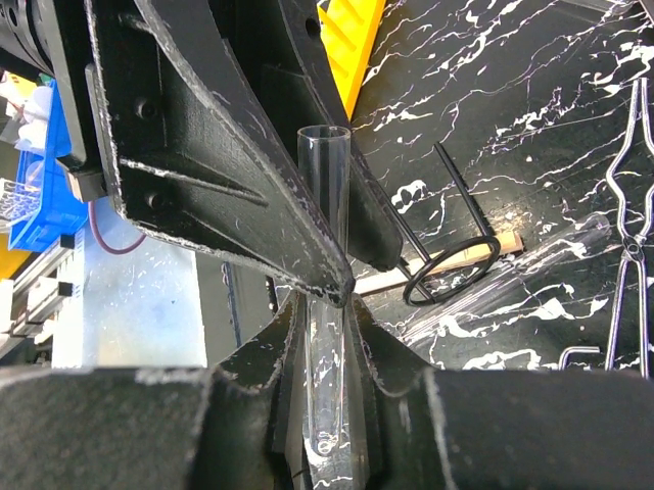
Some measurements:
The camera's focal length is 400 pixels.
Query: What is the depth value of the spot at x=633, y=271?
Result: 26.6 cm
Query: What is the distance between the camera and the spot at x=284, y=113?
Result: 13.4 cm
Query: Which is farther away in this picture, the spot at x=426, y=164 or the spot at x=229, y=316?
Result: the spot at x=229, y=316
